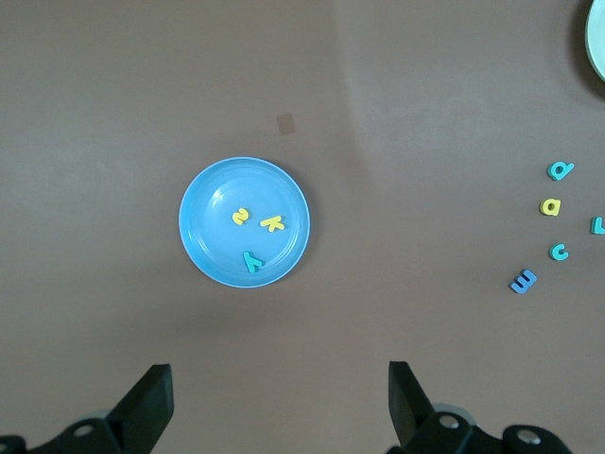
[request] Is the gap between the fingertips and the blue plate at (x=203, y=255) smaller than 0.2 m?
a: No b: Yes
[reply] a: No
